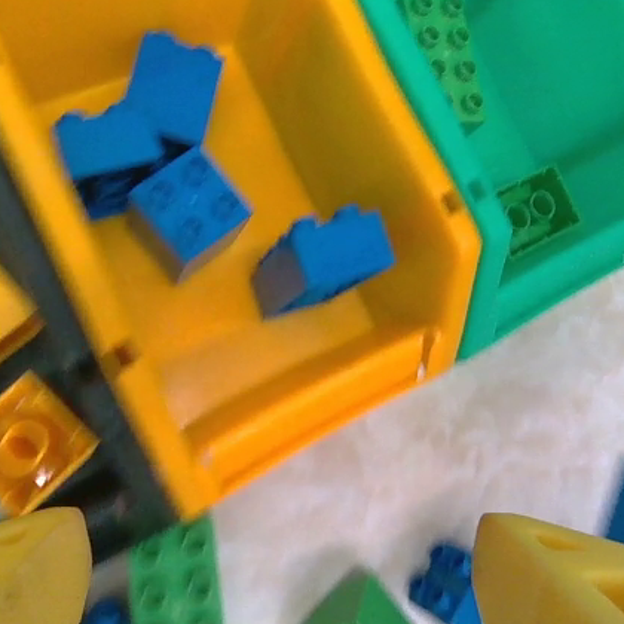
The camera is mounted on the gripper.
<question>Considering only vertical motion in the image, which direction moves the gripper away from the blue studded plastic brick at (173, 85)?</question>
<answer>down</answer>
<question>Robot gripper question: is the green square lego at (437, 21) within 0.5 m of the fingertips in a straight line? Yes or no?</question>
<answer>yes</answer>
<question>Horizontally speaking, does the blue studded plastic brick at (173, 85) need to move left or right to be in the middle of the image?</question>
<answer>right</answer>
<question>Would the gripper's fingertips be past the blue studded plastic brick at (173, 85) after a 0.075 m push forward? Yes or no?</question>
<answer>no</answer>
